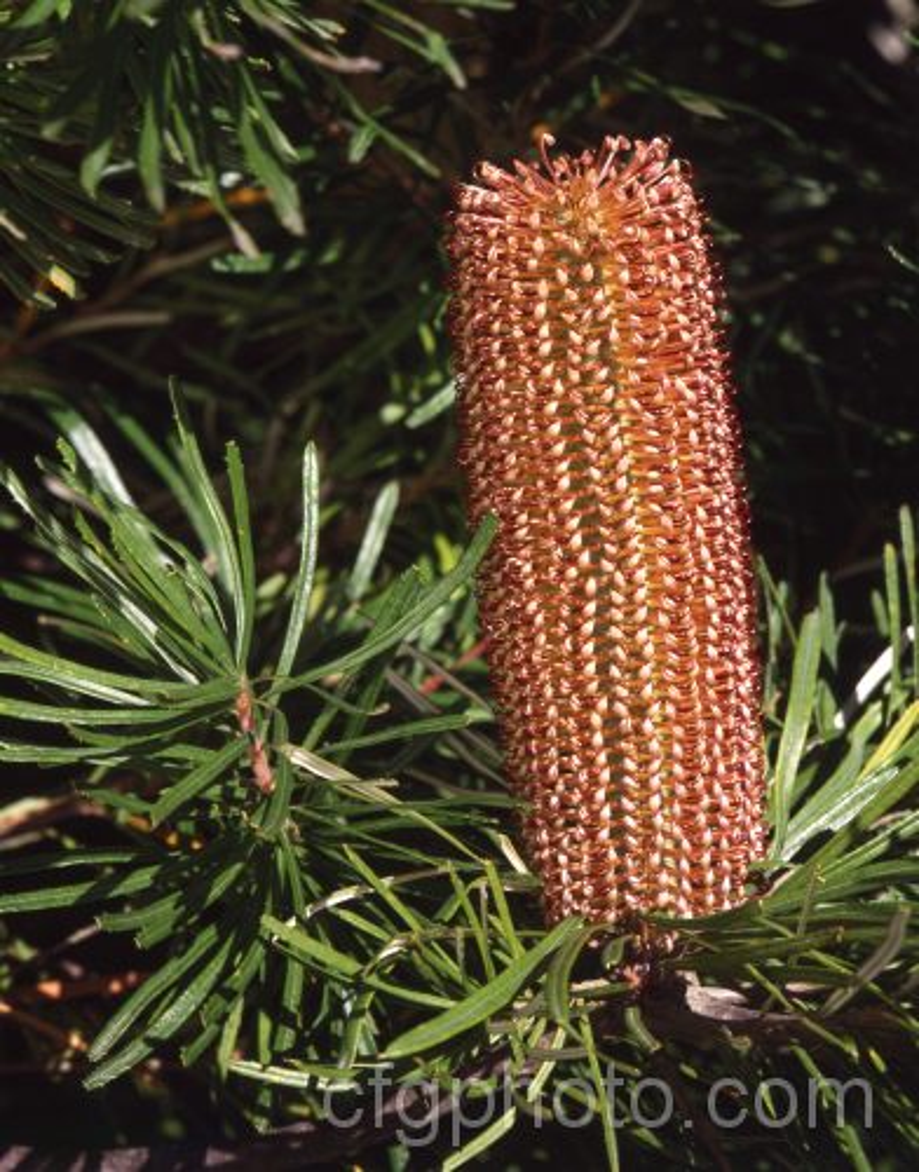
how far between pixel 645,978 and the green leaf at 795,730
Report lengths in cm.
6.9
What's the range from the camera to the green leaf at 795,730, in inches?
22.4
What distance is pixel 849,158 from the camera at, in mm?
725
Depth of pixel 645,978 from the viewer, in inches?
21.0
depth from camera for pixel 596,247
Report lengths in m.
0.502
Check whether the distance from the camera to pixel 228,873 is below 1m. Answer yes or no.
Yes.
